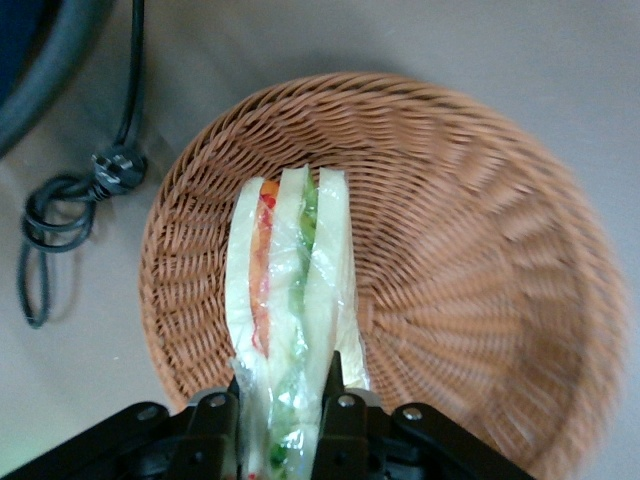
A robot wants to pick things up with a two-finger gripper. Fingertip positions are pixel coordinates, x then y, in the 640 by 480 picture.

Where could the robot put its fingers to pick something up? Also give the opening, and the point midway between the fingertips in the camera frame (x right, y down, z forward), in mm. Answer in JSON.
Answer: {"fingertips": [[62, 156], [105, 227]], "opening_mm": 72, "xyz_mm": [-208, -46, 336]}

